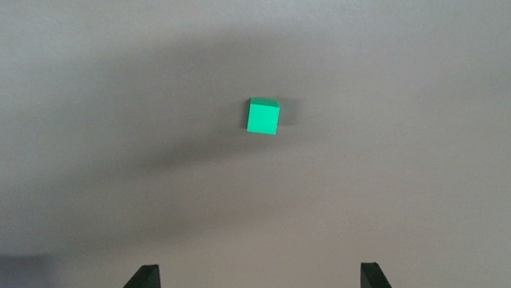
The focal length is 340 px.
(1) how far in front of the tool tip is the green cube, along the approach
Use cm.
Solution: roughly 26.7 cm
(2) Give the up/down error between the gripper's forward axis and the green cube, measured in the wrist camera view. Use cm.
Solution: 7.2 cm up
